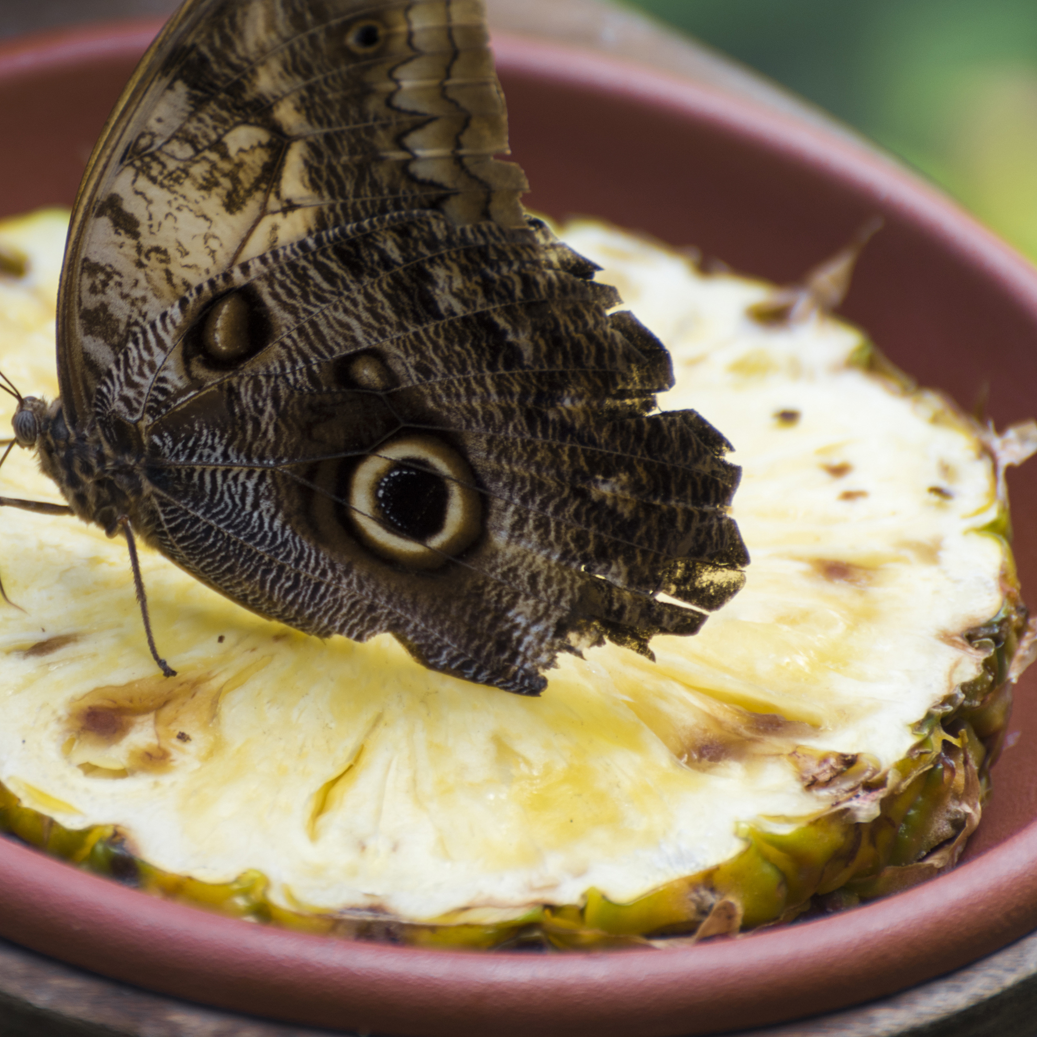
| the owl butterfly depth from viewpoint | 22.6cm |
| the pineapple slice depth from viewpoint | 21.9cm |
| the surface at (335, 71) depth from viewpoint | 21.3cm |
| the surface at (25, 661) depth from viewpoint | 22.3cm |
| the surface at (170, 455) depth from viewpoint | 23.2cm |
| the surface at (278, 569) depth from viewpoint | 22.9cm |
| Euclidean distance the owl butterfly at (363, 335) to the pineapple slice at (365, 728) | 3.8cm |
